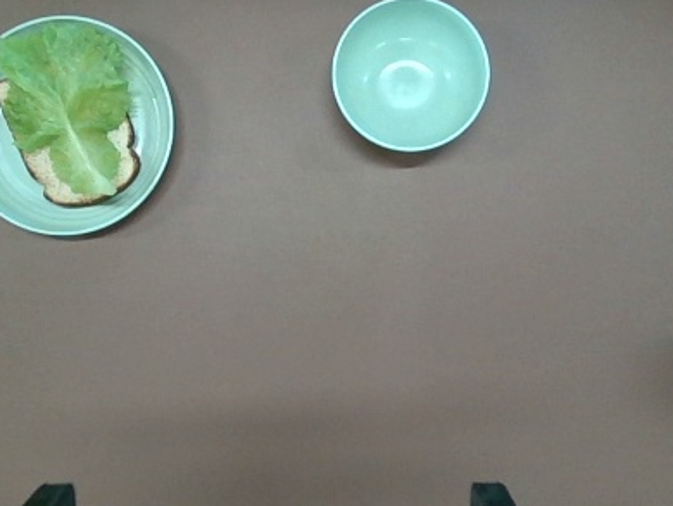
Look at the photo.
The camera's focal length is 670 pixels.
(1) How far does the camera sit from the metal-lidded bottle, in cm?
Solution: Metal-lidded bottle not visible.
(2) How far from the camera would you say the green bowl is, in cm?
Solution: 61.1 cm.
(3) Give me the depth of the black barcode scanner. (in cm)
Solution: Not in frame.
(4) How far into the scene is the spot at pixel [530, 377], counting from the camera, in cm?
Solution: 62.6 cm.
